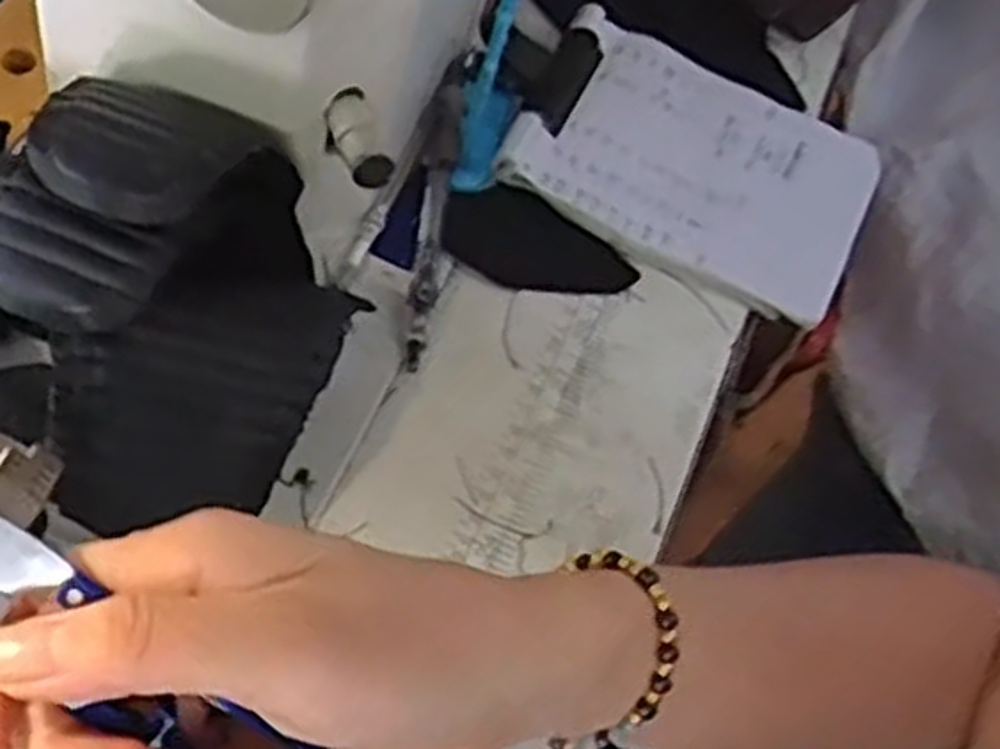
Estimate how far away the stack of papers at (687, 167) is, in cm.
51.4
